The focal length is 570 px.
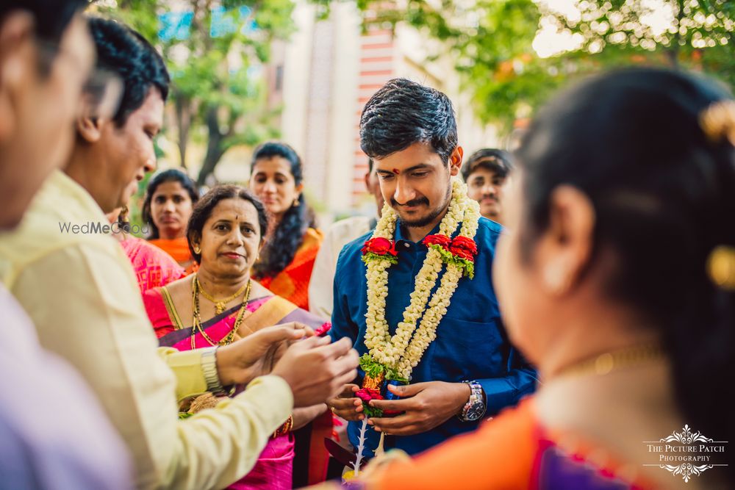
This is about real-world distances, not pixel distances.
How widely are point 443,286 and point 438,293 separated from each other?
4cm

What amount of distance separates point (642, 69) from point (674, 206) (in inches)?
13.2

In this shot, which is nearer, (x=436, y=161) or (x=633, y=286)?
(x=633, y=286)

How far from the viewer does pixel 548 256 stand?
1126 millimetres

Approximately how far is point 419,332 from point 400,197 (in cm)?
63

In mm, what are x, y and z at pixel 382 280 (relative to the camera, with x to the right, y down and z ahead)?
(71, 167, 2689)

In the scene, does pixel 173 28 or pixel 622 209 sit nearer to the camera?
pixel 622 209

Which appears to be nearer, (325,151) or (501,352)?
(501,352)

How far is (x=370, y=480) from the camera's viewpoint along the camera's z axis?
1216 mm

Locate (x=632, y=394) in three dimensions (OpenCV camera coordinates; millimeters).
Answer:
(484, 273, 1036)

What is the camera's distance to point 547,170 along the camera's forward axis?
112cm

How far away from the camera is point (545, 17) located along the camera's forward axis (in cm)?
584

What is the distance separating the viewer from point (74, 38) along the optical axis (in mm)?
1146

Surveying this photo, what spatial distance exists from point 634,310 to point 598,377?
5.7 inches

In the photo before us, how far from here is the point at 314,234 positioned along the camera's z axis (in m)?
5.30

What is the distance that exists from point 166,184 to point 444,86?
650 inches

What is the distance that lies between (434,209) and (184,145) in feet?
32.1

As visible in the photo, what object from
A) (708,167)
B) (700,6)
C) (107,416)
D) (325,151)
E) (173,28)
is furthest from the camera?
(325,151)

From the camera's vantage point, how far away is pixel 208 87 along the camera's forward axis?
34.8 ft

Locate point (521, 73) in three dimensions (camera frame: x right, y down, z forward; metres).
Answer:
(2.70, -3.02, 9.96)

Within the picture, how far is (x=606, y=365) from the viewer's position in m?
1.07

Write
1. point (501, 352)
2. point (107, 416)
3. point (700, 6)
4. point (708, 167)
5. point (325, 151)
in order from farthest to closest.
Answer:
point (325, 151)
point (700, 6)
point (501, 352)
point (107, 416)
point (708, 167)

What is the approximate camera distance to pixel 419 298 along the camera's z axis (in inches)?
103
